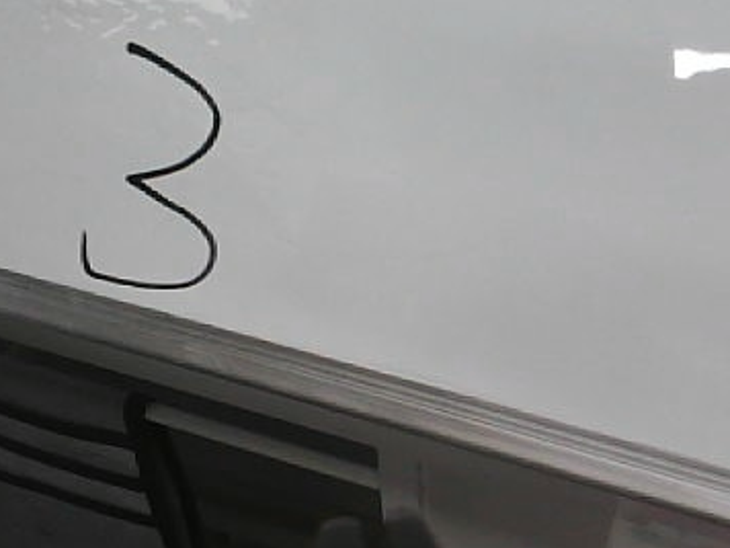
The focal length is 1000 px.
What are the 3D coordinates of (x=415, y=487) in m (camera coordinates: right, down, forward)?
(0.024, 0.103, 0.479)

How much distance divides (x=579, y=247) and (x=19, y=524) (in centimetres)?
49.0

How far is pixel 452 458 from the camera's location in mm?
394

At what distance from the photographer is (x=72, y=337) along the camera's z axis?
0.435 metres

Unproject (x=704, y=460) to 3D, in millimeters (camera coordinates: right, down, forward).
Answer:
(119, 65, 349)

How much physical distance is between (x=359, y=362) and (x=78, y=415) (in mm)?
231

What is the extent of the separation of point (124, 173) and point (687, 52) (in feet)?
0.726

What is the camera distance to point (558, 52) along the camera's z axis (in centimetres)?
34.1

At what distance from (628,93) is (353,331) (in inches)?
5.28

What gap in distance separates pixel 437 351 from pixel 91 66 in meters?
0.180

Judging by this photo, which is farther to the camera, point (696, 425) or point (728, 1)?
point (696, 425)

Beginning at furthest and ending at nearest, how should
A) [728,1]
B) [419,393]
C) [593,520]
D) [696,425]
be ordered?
[593,520]
[419,393]
[696,425]
[728,1]

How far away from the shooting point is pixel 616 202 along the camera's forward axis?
343 millimetres

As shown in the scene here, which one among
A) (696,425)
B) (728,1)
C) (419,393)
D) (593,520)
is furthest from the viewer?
(593,520)

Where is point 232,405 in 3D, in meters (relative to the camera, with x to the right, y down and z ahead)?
(-0.063, 0.063, 0.477)

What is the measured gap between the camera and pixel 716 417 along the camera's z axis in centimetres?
34.5

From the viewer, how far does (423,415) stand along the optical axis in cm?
38.1

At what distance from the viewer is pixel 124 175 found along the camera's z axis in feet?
1.353

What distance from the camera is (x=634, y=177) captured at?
13.37 inches

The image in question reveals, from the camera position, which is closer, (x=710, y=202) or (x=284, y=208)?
(x=710, y=202)

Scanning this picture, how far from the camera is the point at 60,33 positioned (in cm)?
41.1

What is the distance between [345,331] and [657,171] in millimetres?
131

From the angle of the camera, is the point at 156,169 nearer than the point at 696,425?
No
